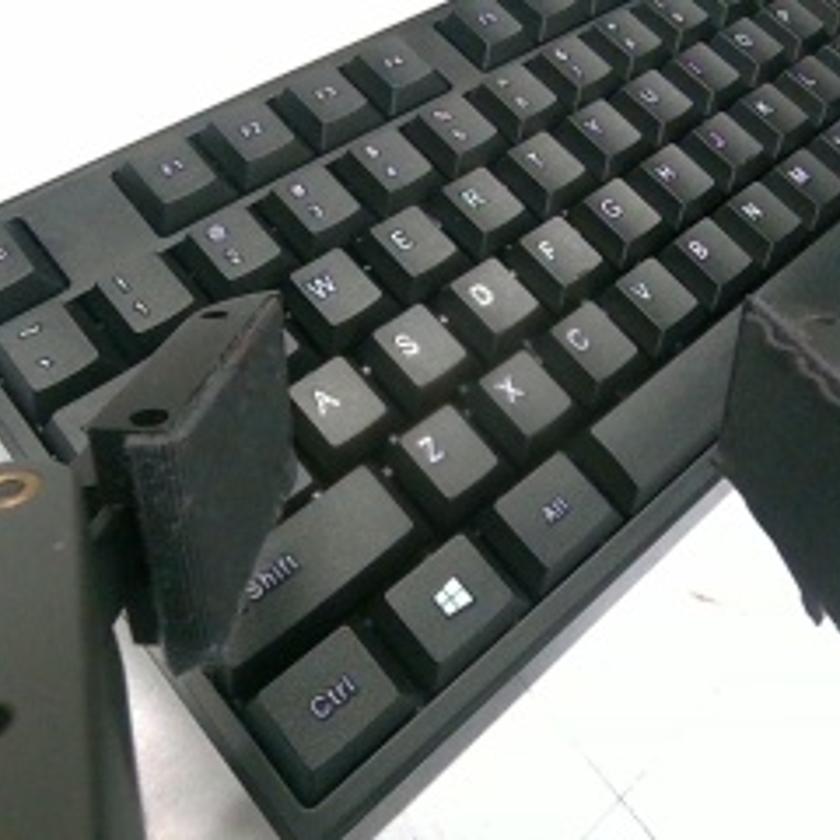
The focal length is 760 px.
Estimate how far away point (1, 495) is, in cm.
7.6
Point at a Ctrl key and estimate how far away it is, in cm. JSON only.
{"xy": [330, 708], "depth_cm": 11.3}
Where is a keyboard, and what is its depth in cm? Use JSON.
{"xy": [516, 190], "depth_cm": 16.3}
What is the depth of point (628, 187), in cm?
16.4
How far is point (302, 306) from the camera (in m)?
0.141
